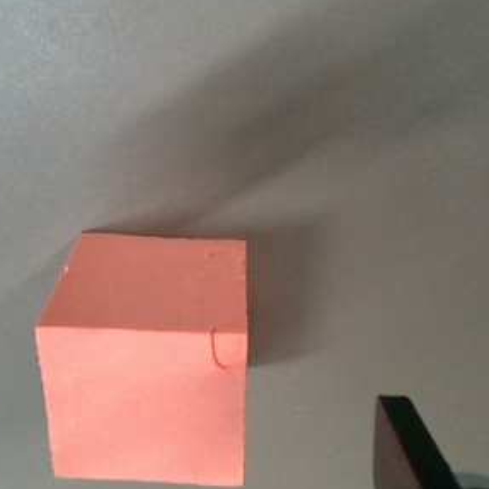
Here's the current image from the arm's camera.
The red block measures 0.062 m across.
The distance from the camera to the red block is 0.197 m.
